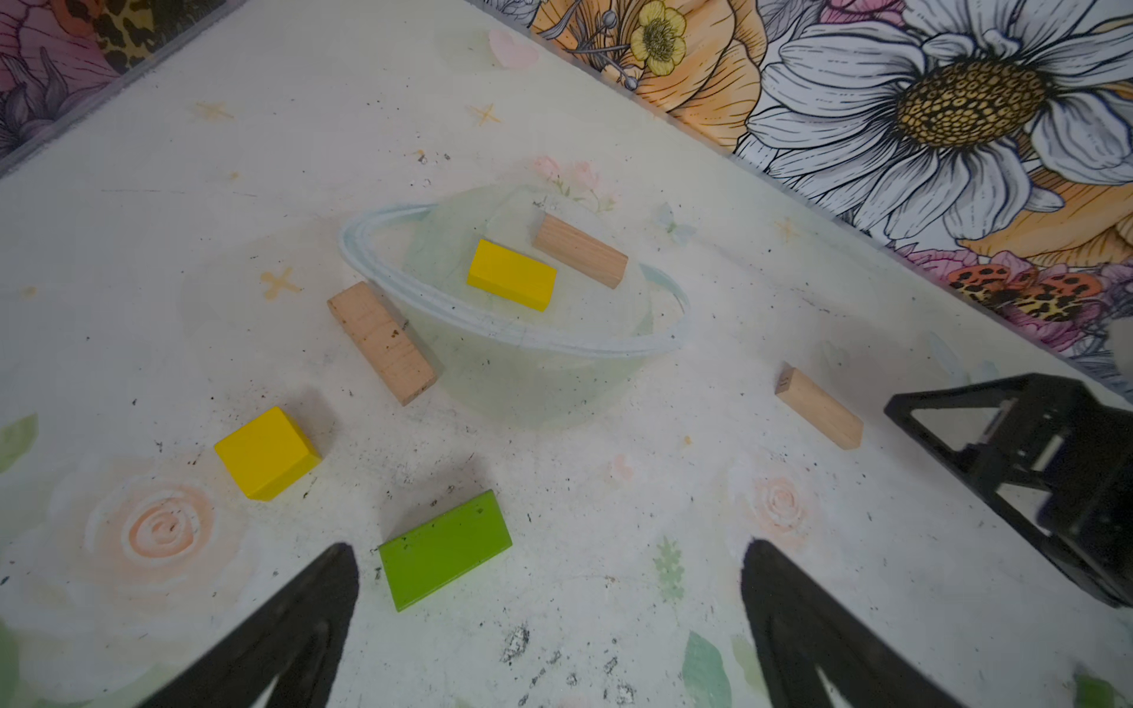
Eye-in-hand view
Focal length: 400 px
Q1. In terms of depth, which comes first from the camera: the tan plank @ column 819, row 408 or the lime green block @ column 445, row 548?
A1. Should be the lime green block.

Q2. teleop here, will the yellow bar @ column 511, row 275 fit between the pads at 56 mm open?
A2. Yes.

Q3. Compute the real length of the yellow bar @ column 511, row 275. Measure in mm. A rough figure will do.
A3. Roughly 60 mm at its longest.

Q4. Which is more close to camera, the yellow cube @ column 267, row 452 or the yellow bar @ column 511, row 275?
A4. The closer one is the yellow cube.

